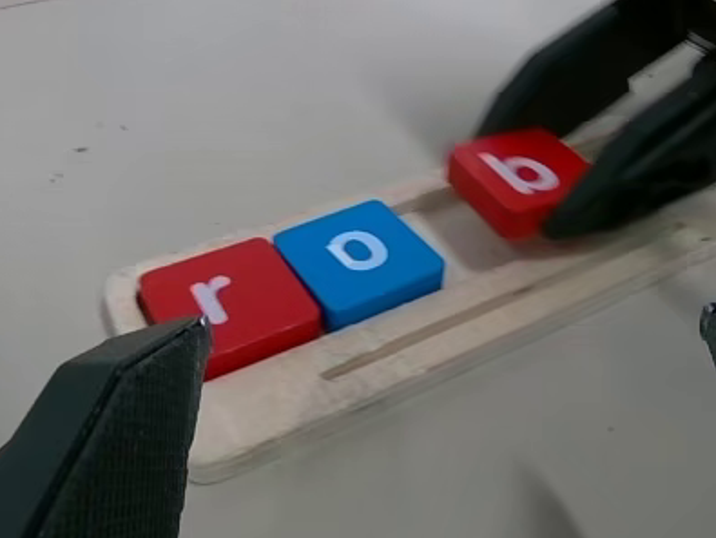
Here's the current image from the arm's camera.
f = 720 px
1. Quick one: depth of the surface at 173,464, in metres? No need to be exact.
0.09
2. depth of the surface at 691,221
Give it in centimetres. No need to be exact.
19
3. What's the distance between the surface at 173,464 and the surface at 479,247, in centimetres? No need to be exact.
11
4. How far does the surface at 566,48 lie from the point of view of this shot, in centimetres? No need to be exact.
19
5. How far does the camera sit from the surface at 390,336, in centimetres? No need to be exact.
15
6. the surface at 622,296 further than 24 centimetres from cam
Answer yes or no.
no
